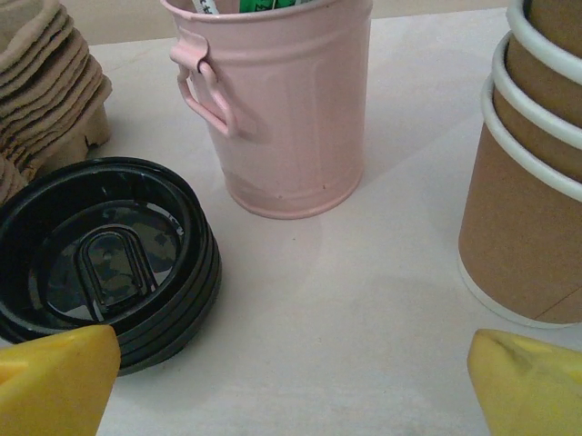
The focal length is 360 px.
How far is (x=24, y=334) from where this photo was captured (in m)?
0.126

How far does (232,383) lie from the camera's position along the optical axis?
155mm

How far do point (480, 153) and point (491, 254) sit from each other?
0.138ft

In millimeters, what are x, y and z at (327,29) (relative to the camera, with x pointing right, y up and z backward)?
(15, 73, -137)

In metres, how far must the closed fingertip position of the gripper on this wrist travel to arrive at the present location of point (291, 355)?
0.072

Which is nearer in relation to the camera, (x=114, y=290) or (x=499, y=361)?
(x=499, y=361)

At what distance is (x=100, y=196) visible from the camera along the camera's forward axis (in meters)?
0.173

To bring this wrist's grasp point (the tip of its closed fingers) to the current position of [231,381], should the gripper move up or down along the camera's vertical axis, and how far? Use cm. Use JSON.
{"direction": "down", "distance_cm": 3.8}

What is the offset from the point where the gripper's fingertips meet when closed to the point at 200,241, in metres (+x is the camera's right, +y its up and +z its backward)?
(-0.039, 0.024, -0.056)

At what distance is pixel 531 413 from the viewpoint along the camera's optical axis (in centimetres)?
7.2

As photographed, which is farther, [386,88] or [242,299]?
[386,88]

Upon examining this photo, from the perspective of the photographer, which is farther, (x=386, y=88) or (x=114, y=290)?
(x=386, y=88)

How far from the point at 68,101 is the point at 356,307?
20.6 cm

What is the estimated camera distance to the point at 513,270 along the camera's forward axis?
0.461 ft

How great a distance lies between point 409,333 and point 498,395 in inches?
3.07

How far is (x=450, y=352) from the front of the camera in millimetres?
153

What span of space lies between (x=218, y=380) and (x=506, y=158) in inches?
5.64

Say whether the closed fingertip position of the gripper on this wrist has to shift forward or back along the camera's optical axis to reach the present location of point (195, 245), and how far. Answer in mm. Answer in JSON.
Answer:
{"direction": "forward", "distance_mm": 54}

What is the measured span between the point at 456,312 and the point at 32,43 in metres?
0.260

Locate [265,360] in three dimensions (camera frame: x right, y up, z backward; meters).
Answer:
(-0.011, -0.064, -0.160)

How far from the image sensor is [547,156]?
0.329ft

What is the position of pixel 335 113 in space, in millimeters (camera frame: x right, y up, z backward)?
(22, 49, -168)

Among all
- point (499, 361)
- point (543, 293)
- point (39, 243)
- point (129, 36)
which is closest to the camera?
point (499, 361)

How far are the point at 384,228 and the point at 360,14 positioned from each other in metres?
0.106

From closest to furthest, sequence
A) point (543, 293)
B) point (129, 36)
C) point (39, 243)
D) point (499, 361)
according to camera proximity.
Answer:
point (499, 361) < point (543, 293) < point (39, 243) < point (129, 36)

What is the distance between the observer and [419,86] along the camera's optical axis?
0.281 meters

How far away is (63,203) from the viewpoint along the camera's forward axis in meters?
0.166
